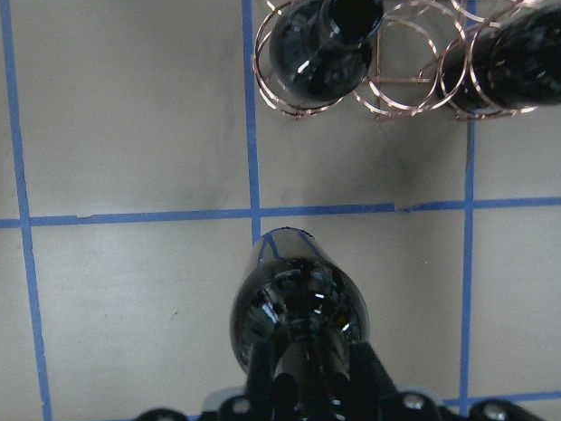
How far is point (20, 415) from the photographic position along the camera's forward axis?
18.73 inches

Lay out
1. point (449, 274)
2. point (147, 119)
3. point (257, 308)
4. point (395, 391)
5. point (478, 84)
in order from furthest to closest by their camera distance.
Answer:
point (449, 274), point (147, 119), point (478, 84), point (257, 308), point (395, 391)

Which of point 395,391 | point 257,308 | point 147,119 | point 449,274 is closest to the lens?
point 395,391

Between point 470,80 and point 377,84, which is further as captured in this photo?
point 377,84

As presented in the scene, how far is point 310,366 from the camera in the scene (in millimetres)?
155

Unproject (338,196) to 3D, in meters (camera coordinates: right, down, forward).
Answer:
(0.064, -0.015, 0.460)

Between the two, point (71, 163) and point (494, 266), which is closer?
point (71, 163)

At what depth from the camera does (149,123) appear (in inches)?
17.37

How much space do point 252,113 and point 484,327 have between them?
36.2 centimetres

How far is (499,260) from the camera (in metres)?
0.477

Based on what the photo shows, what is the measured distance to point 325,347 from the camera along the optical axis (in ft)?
0.569

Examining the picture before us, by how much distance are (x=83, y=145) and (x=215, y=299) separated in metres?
0.217

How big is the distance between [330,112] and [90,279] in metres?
0.318

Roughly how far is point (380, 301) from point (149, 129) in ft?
1.040

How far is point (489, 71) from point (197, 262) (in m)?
0.334

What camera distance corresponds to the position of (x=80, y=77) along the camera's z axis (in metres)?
0.432

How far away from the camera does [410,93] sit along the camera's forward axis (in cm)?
44.6

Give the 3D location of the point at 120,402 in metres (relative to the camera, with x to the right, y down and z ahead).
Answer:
(-0.183, 0.220, 0.479)

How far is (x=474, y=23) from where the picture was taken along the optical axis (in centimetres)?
44.0

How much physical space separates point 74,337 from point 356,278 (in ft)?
1.054

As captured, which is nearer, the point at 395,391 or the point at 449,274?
the point at 395,391

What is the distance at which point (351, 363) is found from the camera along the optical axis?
148 mm

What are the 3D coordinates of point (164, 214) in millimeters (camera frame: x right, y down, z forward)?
(-126, 4, 454)
